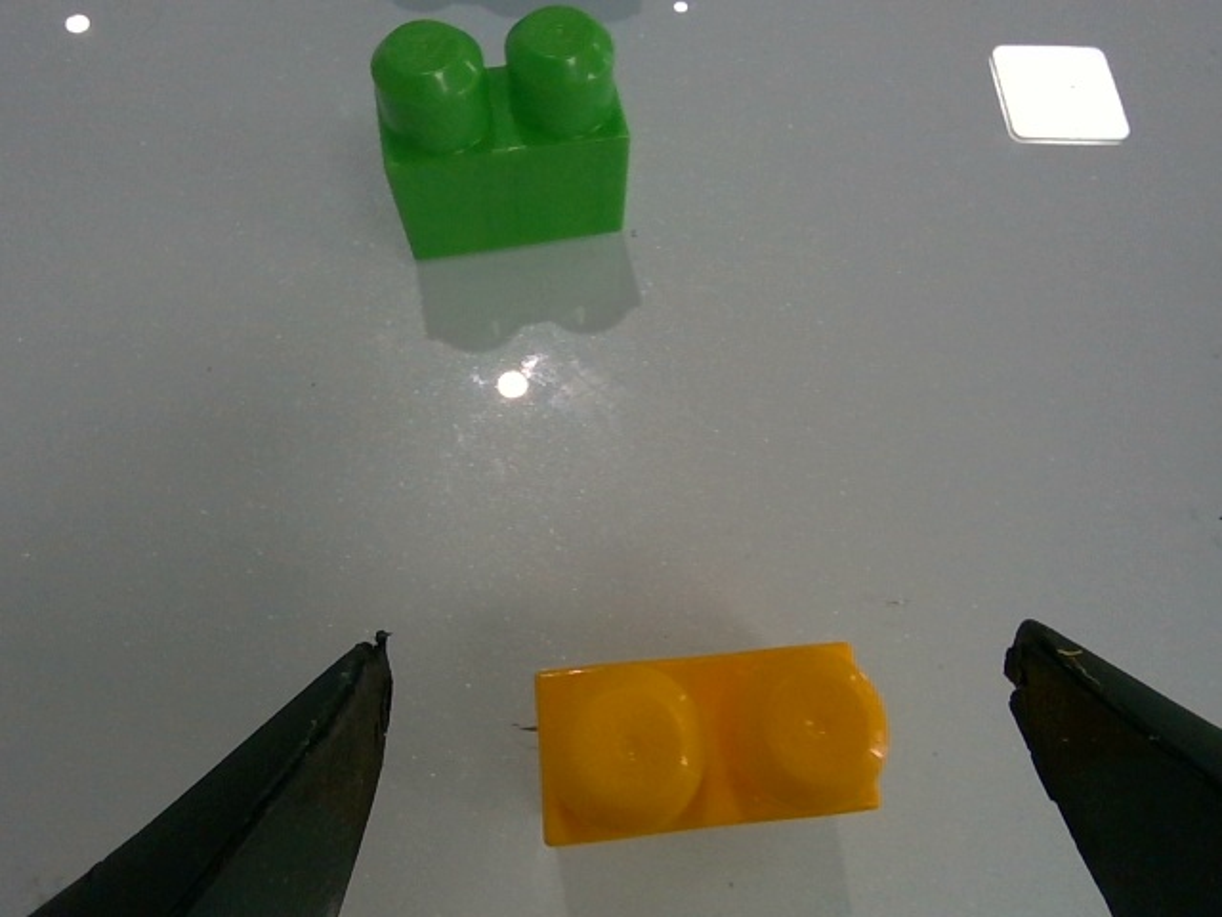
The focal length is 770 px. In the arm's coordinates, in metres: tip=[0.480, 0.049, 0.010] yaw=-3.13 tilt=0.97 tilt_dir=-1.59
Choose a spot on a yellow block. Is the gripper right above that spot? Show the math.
Yellow block: pixel (711, 742)
Going straight down, the gripper lands at: (651, 673)
Gap right in the picture ≈ 0.012 m
Gap up in the picture ≈ -0.009 m
Picture right, in the arm's axes = (cos(yaw), sin(yaw)) = (cos(-3.13), sin(-3.13)) = (-1.000, -0.012)
Picture up, in the arm's axes = (-sin(yaw), cos(yaw)) = (0.012, -1.000)
Move = gap right · picture right + gap up · picture up = 0.012 · (-1.000, -0.012) + (-0.009) · (0.012, -1.000) = (-0.012, 0.009) m
Target = tip + move = (0.480, 0.049) + (-0.012, 0.009) = (0.468, 0.058) m
Distance to move = √((-0.012)² + 0.009²) = 0.015 m
Lined up (within 0.02 m)? 0.015 < 0.02, so yes
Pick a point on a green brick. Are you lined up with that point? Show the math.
Green brick: pixel (503, 134)
Going straight down, the gripper lands at: (651, 673)
Gap right in the picture ≈ -0.036 m
Gap up in the picture ≈ 0.135 m
Picture right, in the arm's axes = (cos(yaw), sin(yaw)) = (cos(-3.13), sin(-3.13)) = (-1.000, -0.012)
Picture up, in the arm's axes = (-sin(yaw), cos(yaw)) = (0.012, -1.000)
Move = gap right · picture right + gap up · picture up = -0.036 · (-1.000, -0.012) + 0.135 · (0.012, -1.000) = (0.038, -0.135) m
Target = tip + move = (0.480, 0.049) + (0.038, -0.135) = (0.518, -0.086) m
Distance to move = √(0.038² + (-0.135)²) = 0.140 m
Lined up (within 0.02 m)? 0.140 ≥ 0.02, so no
